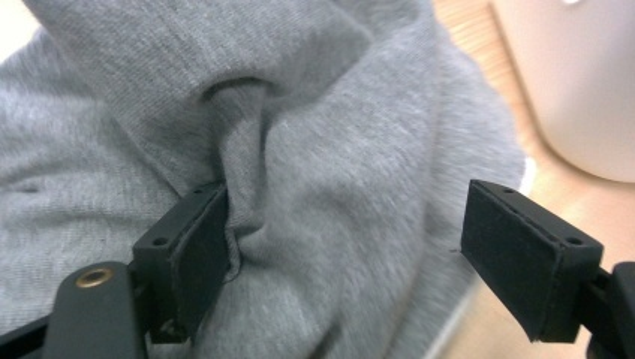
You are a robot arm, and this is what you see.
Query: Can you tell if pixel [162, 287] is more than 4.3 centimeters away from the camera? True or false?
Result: true
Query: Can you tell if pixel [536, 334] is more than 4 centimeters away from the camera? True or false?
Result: true
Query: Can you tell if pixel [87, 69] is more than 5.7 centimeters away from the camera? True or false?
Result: true
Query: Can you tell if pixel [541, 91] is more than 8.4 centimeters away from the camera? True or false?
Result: true
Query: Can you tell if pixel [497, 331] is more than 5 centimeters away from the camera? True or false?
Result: true
